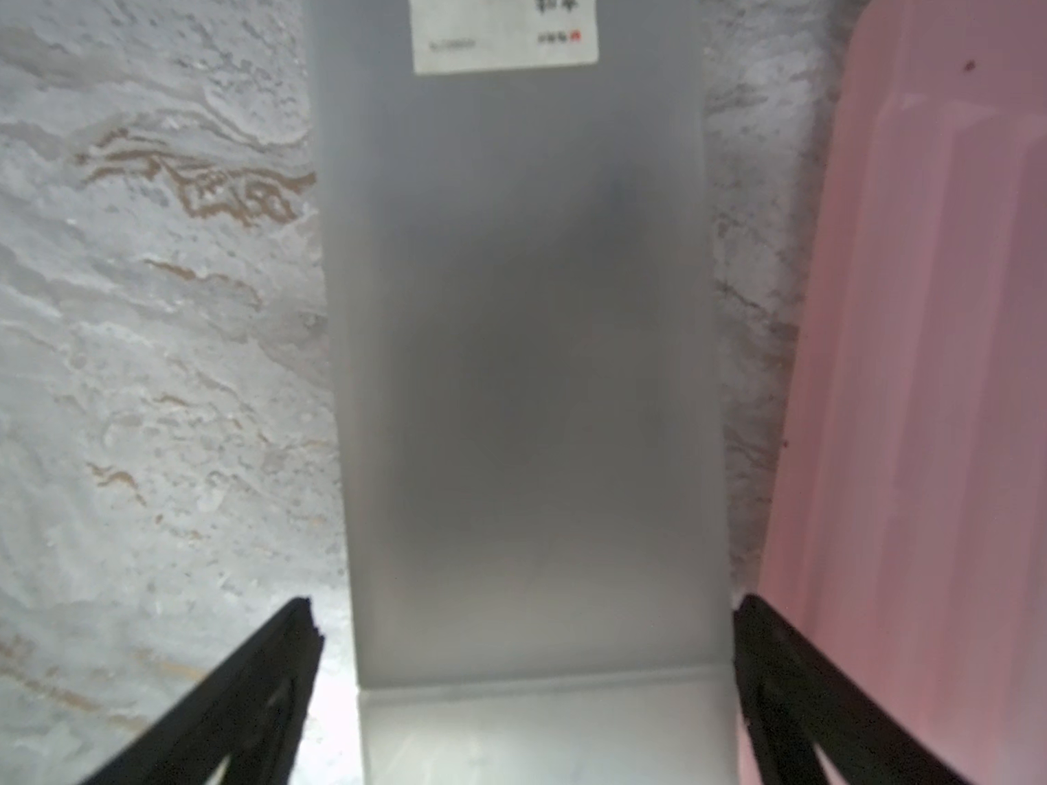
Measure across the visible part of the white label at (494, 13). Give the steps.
Physical size ≈ 3.5 cm
Edges: (410, 18), (596, 9)
Apparent size = √((596 - 410)² + (18 - 9)²) = 186 px
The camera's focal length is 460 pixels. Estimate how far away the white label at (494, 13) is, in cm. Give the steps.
Depth = focal length · physical size / apparent size = 460 · 3.5 / 186 = 8.7 cm
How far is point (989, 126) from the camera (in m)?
0.091
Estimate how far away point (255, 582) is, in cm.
10.6
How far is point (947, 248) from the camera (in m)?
0.094
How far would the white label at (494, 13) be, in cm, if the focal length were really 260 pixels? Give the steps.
Depth = focal length · physical size / apparent size = 260 · 3.5 / 186 = 4.9 cm
